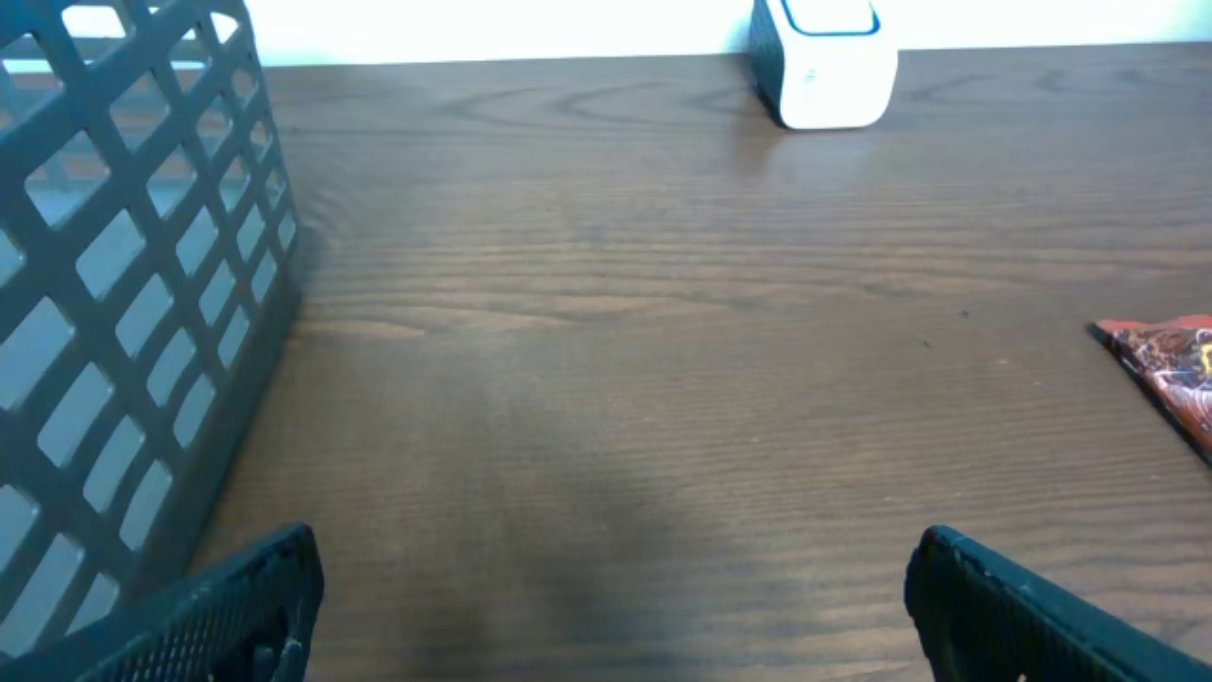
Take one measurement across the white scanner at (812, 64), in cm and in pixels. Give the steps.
Real size ≈ 11.3 cm
Endpoints: (752, 64), (896, 64)
Size in the image = 896 - 752 = 144 px
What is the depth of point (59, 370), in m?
0.145
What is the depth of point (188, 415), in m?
0.216
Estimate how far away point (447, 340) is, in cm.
30.6
